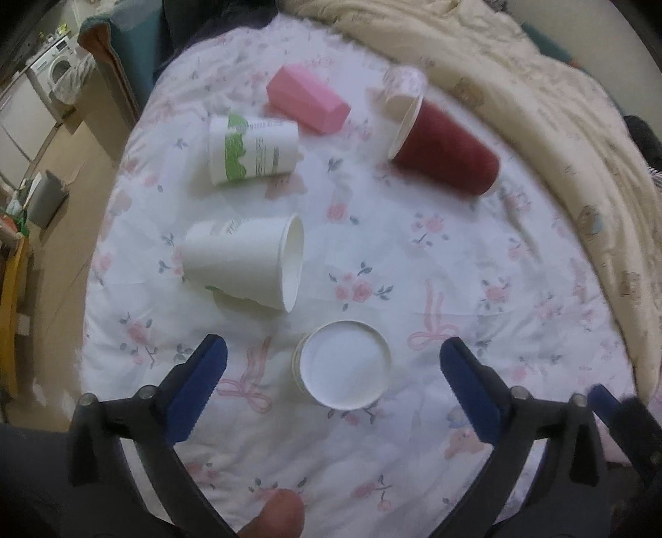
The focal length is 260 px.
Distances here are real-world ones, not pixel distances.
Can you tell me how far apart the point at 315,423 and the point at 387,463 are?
76 mm

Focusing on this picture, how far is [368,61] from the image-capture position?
369mm

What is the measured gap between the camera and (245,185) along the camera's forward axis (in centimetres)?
24.6

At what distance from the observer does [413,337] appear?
8.30 inches

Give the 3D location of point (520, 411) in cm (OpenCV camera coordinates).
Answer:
(5.8, 4.5, 5.3)

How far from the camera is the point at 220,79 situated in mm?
301

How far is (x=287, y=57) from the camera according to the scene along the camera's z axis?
0.336 m

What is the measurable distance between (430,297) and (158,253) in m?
0.266

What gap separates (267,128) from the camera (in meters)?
0.205

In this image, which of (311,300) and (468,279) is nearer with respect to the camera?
(311,300)

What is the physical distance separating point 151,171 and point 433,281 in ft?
1.089

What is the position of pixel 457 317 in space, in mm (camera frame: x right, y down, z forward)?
(121, 50, 221)

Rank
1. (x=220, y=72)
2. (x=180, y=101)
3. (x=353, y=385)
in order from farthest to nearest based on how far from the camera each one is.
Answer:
(x=220, y=72), (x=180, y=101), (x=353, y=385)

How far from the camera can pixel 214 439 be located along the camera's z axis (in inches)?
6.21

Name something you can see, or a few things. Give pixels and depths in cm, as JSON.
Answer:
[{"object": "patterned paper cup", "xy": [344, 364], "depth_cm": 13.7}]

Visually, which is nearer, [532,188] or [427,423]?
[427,423]

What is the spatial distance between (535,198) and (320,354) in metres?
0.372

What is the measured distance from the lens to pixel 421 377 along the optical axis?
0.656 ft
